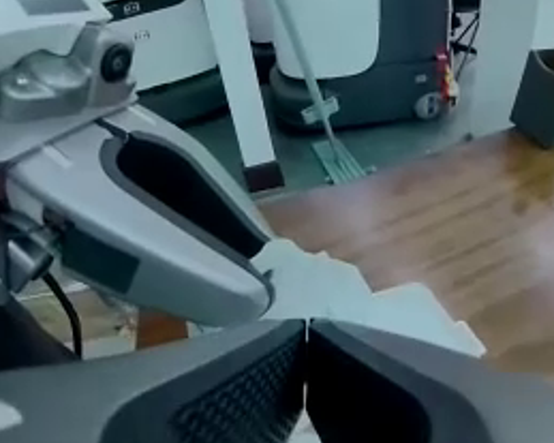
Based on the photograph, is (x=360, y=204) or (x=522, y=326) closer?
(x=522, y=326)

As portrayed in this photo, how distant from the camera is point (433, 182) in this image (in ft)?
0.998

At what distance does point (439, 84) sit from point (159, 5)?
3.970 feet

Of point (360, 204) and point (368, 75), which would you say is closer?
point (360, 204)

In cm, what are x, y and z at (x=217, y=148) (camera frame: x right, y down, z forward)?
(-24.6, -29.0, 127.8)

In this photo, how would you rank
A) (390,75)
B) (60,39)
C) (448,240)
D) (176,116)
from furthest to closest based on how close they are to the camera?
(176,116)
(390,75)
(448,240)
(60,39)

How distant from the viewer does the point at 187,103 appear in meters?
1.333

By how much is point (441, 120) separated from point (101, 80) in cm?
135.7

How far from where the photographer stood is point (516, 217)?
250mm

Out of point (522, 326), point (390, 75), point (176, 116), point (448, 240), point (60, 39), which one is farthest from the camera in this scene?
point (176, 116)

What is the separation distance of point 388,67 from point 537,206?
0.983 m

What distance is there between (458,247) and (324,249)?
113 millimetres

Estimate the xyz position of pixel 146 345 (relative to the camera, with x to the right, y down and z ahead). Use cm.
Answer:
(-9.8, 9.5, 23.8)

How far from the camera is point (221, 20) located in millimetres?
707

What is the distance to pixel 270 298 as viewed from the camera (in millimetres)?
126

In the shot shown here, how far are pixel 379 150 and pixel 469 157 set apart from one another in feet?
2.782

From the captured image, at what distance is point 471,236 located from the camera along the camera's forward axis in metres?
0.249

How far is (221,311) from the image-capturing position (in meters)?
0.120

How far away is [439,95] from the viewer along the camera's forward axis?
111.4cm

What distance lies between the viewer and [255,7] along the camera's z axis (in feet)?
5.196

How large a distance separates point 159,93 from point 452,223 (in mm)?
1381

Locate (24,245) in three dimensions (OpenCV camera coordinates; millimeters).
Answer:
(-114, 14, 130)
